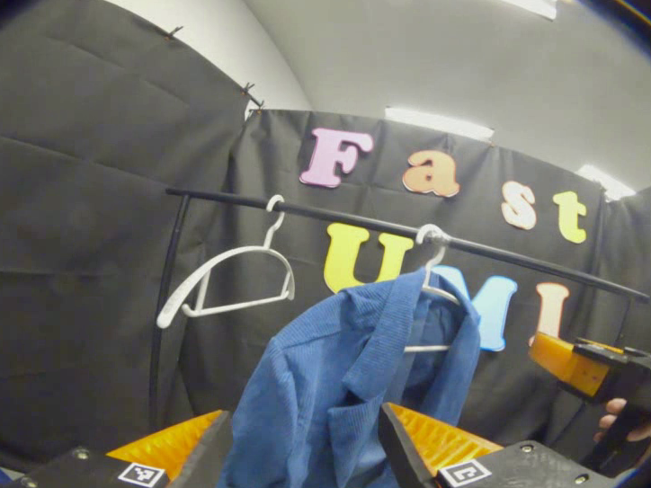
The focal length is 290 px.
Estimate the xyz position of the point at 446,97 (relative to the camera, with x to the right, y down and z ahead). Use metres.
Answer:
(1.211, -1.653, 2.308)

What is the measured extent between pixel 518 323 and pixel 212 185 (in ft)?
4.585

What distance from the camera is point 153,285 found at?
929 mm

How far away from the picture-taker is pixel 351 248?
1135 mm

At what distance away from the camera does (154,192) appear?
915mm

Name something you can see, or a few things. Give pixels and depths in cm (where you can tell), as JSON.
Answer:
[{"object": "rail", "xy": [404, 229], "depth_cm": 42.0}, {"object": "jacket", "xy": [341, 386], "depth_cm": 30.0}, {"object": "bare hanger", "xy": [228, 283]}]

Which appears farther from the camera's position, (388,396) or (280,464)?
(388,396)

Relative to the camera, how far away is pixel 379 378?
0.293m

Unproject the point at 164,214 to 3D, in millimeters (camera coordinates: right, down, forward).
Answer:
(-608, -140, 971)

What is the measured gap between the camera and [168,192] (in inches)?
20.72

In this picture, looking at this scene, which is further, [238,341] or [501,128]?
[501,128]

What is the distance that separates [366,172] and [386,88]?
1973mm

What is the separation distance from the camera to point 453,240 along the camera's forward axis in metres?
0.403

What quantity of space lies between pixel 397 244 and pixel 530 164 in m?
0.794

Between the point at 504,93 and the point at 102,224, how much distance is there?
119.24 inches

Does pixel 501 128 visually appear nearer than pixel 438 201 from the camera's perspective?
No

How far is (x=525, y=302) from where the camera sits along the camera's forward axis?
2.793 ft

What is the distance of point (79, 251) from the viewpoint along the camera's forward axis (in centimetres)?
63.8
